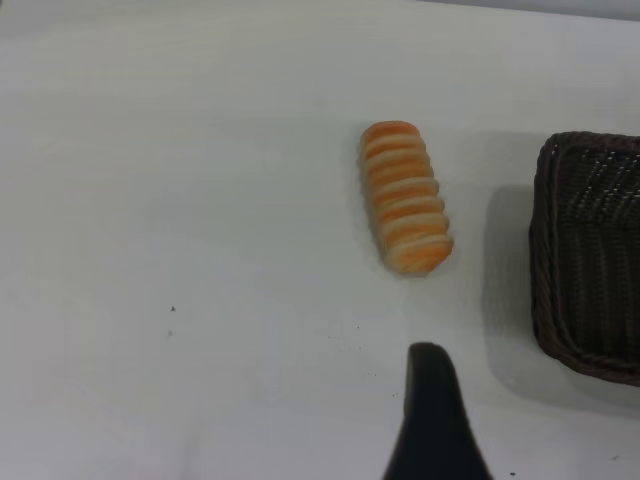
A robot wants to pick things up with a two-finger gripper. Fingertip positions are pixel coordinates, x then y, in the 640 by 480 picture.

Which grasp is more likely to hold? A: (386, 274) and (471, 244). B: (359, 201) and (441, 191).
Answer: B

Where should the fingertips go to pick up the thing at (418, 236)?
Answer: [[358, 204], [444, 195]]

